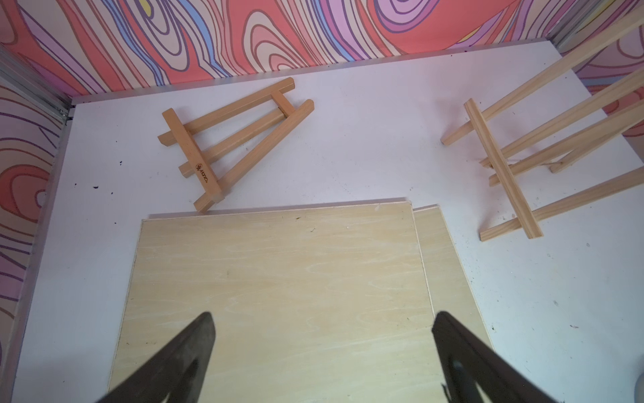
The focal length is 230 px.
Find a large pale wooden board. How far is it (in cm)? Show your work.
Location: (309, 284)
Edges: (125, 308), (429, 301)
Apparent span = √((429 - 125)² + (308 - 301)²) = 304 px
Actual span ≈ 45.9 cm
Depth = focal length · actual span / apparent span = 230 · 45.9 / 304 = 34.7 cm
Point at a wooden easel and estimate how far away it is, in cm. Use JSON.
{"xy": [589, 139], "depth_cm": 27.6}
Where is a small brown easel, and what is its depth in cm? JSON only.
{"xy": [182, 132], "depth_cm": 38.7}
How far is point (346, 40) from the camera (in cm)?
50.9
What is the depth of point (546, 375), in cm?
32.1
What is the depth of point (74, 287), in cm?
34.3
